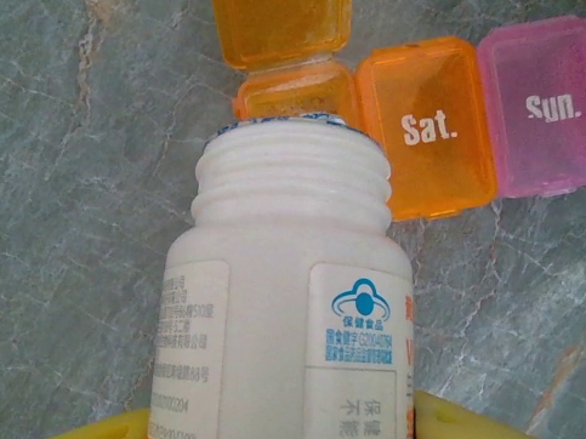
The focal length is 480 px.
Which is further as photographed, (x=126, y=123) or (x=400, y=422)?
(x=126, y=123)

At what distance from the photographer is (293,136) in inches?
2.92

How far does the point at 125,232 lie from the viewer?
5.13 inches

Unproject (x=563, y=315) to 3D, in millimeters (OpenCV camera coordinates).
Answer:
(79, 28, 140)

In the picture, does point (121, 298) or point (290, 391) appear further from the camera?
point (121, 298)

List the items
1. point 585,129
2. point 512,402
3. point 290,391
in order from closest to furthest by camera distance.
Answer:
1. point 290,391
2. point 585,129
3. point 512,402

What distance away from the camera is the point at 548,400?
0.14 m

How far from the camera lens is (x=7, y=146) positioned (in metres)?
0.13

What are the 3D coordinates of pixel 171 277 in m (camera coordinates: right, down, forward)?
(-0.019, 0.009, 0.075)

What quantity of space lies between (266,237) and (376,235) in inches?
0.73

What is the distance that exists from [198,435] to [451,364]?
0.10m

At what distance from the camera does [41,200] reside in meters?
0.13

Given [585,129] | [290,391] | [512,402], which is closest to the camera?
[290,391]

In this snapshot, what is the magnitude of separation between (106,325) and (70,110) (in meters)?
0.06

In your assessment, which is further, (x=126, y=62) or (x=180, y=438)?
(x=126, y=62)

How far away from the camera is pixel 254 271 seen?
0.07m

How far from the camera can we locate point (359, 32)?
13.5cm

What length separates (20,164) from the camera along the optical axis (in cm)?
12.8

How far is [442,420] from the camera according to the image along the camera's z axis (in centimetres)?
7.6

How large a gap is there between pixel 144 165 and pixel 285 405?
8.9 centimetres

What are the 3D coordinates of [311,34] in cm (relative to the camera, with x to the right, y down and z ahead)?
(0.4, -4.0, 10.6)

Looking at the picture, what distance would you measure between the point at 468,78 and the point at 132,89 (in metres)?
0.09

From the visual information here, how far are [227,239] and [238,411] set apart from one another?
0.02 m
